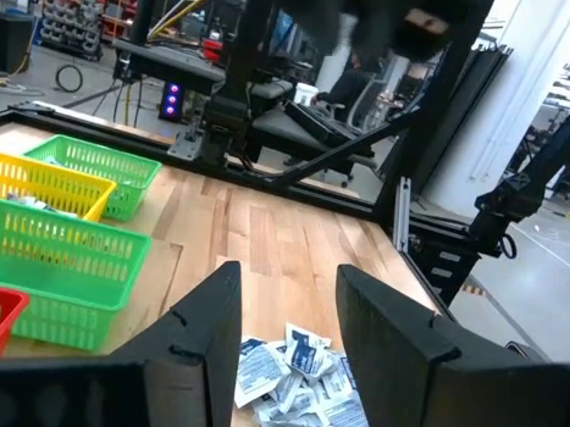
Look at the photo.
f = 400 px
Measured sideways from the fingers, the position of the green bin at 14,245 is 288mm left.
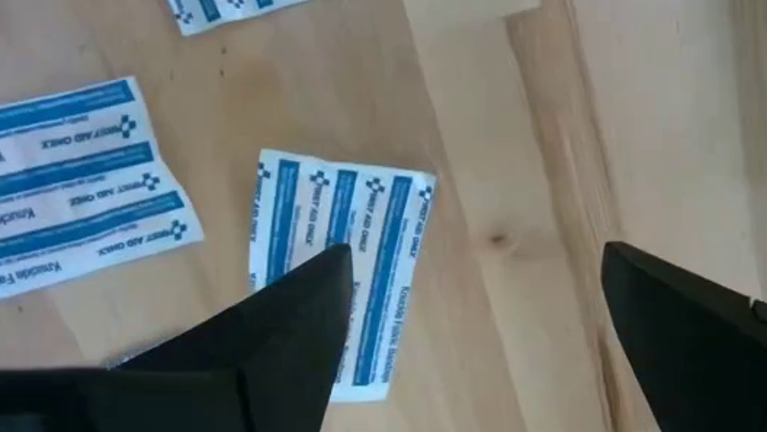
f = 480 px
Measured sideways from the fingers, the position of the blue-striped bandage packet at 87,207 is 119mm left.
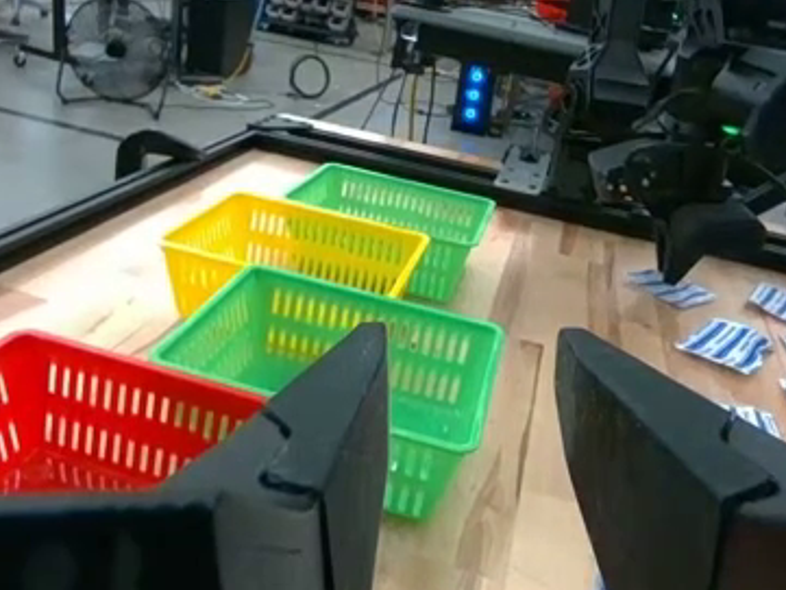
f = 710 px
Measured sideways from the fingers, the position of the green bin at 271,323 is 99mm left.
